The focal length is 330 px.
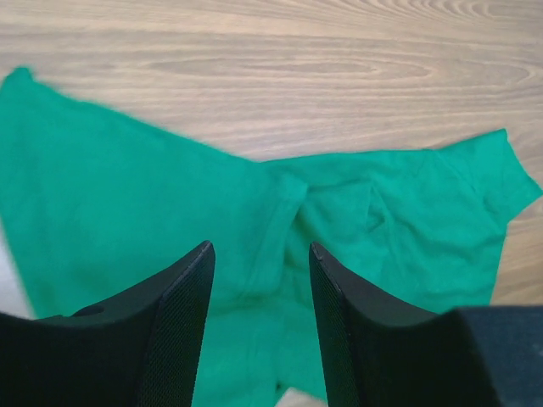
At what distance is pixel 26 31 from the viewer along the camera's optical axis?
0.771ft

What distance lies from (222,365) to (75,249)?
13.1 centimetres

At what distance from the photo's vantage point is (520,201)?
36.4 centimetres

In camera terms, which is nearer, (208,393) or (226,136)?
(208,393)

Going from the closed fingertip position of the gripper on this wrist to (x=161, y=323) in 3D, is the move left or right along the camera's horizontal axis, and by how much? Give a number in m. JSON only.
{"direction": "left", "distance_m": 0.021}

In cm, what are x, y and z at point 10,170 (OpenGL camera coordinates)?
(-17.2, 2.4, -21.5)

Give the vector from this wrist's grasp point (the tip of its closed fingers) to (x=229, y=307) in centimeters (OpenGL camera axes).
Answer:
(-2.6, -5.4, -9.1)

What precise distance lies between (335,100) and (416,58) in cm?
11.1

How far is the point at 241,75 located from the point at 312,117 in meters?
0.072

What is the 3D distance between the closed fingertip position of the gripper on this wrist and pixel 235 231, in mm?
100

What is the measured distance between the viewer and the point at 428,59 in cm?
34.6

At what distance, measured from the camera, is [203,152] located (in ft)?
0.829

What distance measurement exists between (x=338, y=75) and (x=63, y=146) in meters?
0.237

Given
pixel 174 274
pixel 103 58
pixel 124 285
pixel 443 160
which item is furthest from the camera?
pixel 443 160

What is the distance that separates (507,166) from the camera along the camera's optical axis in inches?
14.30

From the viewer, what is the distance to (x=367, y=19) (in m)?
0.327

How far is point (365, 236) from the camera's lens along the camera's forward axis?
0.297m

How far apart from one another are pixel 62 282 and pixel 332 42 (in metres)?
0.298

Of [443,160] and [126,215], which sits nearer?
[126,215]

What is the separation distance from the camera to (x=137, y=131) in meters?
0.243

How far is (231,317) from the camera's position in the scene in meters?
0.242

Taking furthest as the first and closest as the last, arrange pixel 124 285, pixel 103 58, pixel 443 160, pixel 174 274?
pixel 443 160, pixel 103 58, pixel 124 285, pixel 174 274

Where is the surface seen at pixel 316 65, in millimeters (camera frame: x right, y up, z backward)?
(40, 131, -304)

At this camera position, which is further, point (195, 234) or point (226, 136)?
point (226, 136)

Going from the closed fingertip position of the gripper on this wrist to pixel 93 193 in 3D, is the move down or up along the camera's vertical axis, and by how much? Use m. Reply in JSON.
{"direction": "up", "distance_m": 0.028}

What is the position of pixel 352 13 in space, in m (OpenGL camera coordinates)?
(0.077, 0.190, -0.322)

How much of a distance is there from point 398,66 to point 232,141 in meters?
0.192
